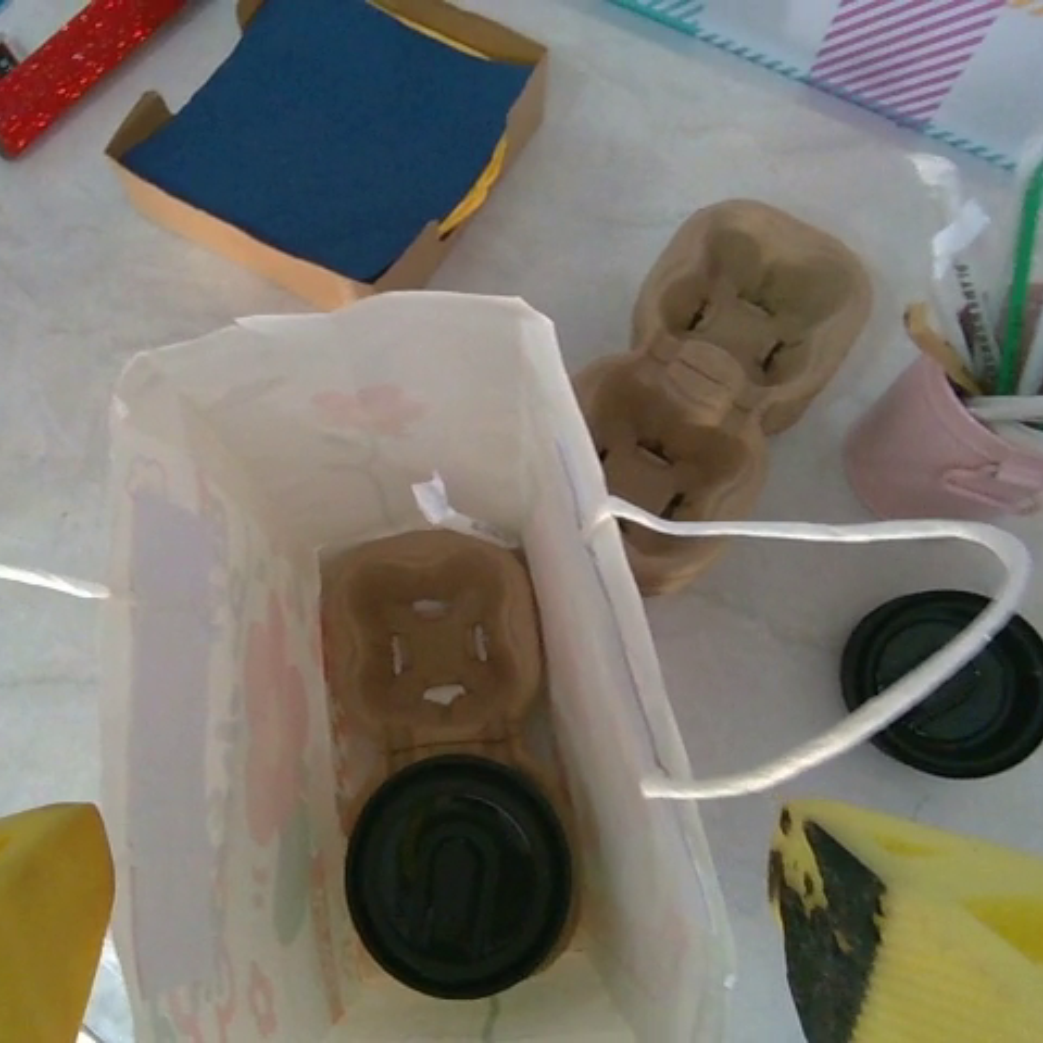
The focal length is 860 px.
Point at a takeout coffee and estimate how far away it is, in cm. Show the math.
Location: (459, 874)
Endpoints: (459, 755), (459, 998)
Size in pixels = 998 - 755 = 243 px
Physical size ~ 8.8 cm
Distance from the camera = focal length * physical size / size in pixels = 860 * 8.8 / 243 = 31.1 cm
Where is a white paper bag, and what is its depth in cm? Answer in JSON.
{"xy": [392, 435], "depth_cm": 32.1}
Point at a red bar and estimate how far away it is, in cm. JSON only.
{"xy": [77, 55], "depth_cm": 59.2}
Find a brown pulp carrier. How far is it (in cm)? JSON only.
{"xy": [431, 620], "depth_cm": 47.8}
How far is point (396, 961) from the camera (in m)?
0.316
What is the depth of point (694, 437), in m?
0.437
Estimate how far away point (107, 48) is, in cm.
60.3
